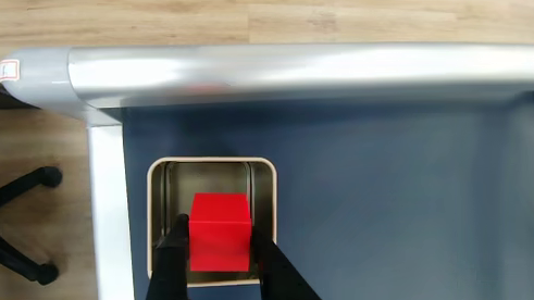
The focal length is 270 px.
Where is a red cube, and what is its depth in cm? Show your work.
Pixel: (221, 258)
Endpoints: (189, 232), (250, 232)
Span in pixels = 250 - 189 = 61 px
True span ≈ 3.3 cm
Depth = focal length × true span / span in pixels = 270 × 3.3 / 61 = 14.6 cm
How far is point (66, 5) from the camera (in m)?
0.794
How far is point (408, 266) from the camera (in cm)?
27.0
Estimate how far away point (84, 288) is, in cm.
79.2
